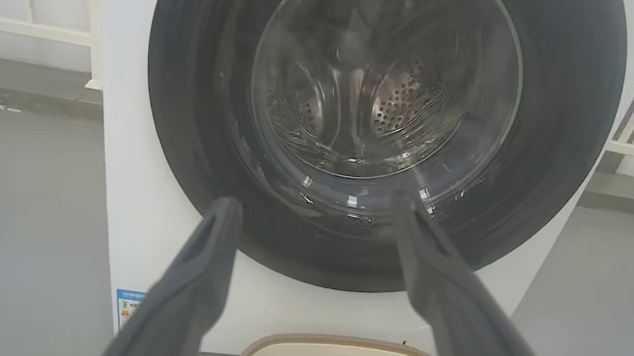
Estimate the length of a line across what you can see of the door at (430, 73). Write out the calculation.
True size ≈ 43.8 cm
Edges: (148, 73), (623, 73)
Size in pixels = 623 - 148 = 475 px
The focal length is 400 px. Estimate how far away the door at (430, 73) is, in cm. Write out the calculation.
Depth = focal length × true size / size in pixels = 400 × 43.8 / 475 = 36.9 cm
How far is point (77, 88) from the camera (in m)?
1.12
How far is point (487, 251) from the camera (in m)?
0.44
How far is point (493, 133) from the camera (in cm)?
43.1
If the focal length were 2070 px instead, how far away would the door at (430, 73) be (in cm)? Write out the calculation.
Depth = focal length × true size / size in pixels = 2070 × 43.8 / 475 = 190.9 cm
